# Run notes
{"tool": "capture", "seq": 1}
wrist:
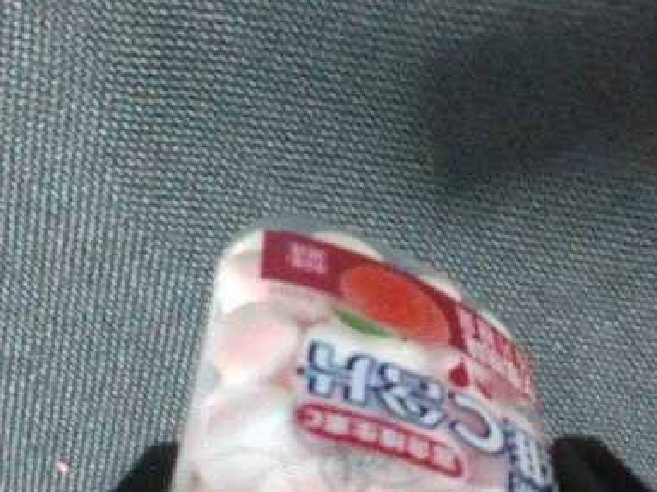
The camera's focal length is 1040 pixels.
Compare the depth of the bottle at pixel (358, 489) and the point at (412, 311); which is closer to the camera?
the bottle at pixel (358, 489)
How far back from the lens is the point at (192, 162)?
roughly 203 millimeters
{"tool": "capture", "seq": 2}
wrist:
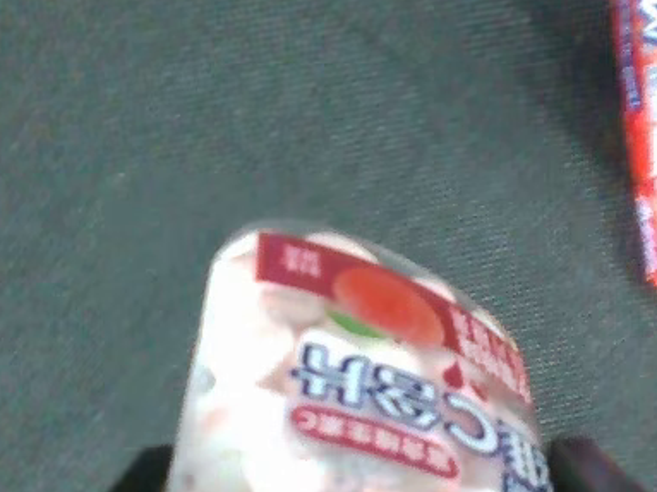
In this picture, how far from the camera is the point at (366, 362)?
roughly 101 millimeters
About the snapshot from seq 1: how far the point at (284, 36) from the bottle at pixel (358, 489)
roughly 118 millimeters
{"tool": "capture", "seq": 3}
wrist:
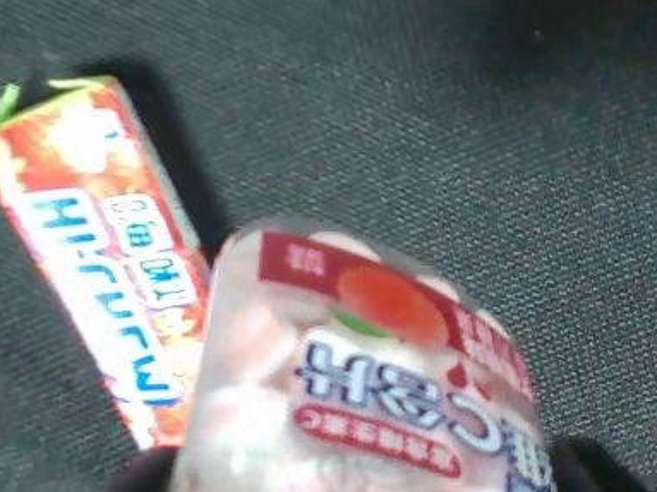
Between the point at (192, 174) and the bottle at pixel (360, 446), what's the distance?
roughly 142 millimeters
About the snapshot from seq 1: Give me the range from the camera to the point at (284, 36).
roughly 191 millimeters
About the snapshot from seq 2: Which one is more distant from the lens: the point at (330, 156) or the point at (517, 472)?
the point at (330, 156)
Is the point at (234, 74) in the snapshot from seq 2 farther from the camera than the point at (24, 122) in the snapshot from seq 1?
yes
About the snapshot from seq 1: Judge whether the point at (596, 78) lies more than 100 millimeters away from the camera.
yes
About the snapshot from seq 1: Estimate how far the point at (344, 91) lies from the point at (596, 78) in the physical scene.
roughly 46 millimeters
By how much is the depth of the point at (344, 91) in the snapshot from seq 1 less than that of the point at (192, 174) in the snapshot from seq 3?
31 millimeters
